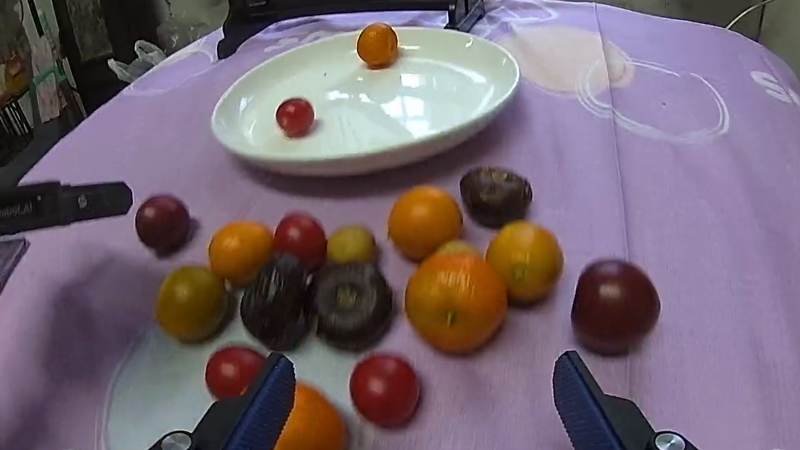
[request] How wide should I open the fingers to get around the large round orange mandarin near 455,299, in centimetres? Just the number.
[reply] 4.3
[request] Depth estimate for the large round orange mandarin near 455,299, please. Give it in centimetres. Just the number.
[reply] 17.0
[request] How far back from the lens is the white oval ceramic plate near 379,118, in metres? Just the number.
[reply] 0.328
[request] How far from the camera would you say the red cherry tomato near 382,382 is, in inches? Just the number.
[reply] 6.2
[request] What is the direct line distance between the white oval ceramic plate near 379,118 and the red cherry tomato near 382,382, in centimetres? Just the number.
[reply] 23.1
